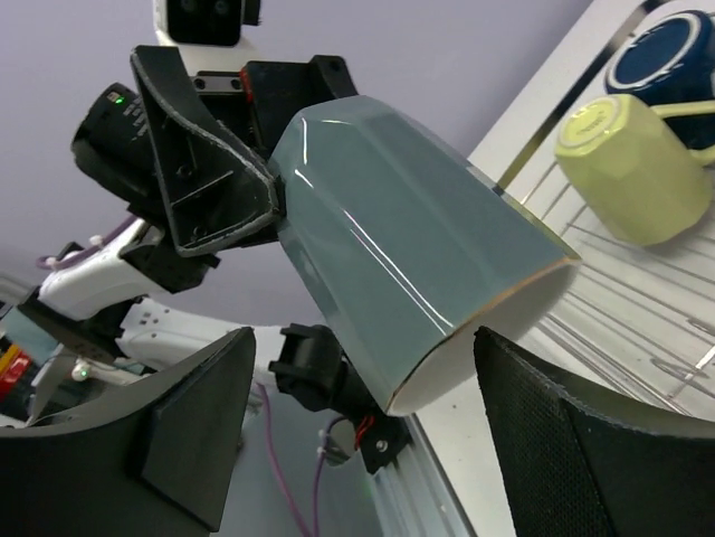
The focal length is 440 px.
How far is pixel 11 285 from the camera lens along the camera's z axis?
68.8 centimetres

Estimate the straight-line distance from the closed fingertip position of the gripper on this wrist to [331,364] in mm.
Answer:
385

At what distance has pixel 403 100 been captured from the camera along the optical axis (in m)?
0.72

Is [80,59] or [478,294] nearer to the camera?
[478,294]

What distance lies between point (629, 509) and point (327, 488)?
572 mm

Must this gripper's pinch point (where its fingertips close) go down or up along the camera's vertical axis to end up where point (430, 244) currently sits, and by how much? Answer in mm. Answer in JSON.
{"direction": "up", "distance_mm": 26}

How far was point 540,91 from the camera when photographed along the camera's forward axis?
0.68 metres

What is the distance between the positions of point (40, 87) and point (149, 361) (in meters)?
0.43

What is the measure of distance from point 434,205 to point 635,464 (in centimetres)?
7.3

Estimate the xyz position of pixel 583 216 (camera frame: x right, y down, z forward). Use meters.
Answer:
(0.233, -0.063, 0.469)

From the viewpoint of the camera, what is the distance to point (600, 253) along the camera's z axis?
430mm

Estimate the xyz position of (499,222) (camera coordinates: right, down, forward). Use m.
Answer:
(0.035, -0.014, 0.114)

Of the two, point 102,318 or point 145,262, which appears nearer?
point 145,262

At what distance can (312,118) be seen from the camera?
0.14m

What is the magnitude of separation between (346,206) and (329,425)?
22.35 inches

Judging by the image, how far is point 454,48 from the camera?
71.1 centimetres

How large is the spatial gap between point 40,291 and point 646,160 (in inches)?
22.36

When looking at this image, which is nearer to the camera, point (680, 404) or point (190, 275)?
point (680, 404)

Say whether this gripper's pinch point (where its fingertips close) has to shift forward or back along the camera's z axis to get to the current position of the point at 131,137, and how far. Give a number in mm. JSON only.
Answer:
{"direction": "forward", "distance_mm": 109}

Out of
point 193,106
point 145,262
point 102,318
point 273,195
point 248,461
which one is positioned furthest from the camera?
point 248,461

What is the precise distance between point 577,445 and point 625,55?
41.7 centimetres

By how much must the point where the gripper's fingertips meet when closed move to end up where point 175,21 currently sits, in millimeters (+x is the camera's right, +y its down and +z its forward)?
(-101, -154, 84)

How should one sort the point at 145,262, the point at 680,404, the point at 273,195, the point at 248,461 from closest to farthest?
the point at 273,195 < the point at 680,404 < the point at 145,262 < the point at 248,461

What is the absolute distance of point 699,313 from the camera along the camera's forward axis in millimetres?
329

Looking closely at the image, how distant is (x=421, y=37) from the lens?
2.273 ft

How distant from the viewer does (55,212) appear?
0.68 m

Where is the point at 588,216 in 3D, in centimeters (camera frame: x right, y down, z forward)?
(23.6, -6.3, 46.5)
